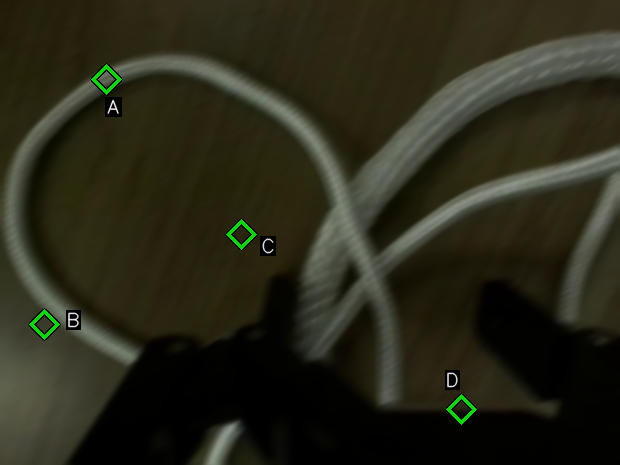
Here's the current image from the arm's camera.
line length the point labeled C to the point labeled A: 6.8 cm
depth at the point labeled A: 15.7 cm
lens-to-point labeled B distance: 16.7 cm
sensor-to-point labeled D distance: 17.2 cm
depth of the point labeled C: 16.5 cm
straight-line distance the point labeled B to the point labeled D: 15.2 cm
